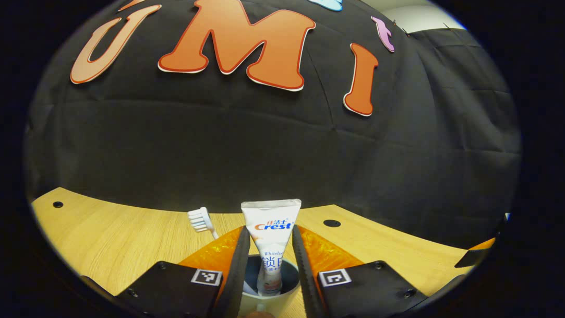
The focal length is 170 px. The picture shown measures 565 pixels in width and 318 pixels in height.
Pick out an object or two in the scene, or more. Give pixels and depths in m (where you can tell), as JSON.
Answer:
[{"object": "cup", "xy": [271, 293]}, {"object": "toothpaste", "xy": [271, 226], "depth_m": 0.127}, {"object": "toothbrush", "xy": [199, 219]}]

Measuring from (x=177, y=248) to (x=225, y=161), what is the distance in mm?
266

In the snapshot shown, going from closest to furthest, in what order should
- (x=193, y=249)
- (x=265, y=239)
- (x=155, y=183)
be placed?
1. (x=265, y=239)
2. (x=193, y=249)
3. (x=155, y=183)

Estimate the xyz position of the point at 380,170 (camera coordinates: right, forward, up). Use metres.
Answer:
(0.443, 0.659, -0.059)

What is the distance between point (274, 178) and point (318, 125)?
22.3 cm

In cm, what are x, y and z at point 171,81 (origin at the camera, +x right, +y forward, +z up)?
(-25.5, 28.6, 20.7)

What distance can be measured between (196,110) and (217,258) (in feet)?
1.190

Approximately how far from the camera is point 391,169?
638mm

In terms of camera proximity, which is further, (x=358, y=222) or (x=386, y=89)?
(x=386, y=89)

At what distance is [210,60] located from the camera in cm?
31.4

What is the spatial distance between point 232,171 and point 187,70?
1.037ft

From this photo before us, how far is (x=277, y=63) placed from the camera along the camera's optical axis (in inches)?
15.02

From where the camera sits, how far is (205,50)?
295 mm

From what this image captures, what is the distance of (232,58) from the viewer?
0.332 meters

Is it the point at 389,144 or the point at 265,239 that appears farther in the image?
the point at 389,144

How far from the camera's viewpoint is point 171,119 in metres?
0.316

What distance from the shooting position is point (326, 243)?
107 millimetres

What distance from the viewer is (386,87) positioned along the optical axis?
59.2 centimetres
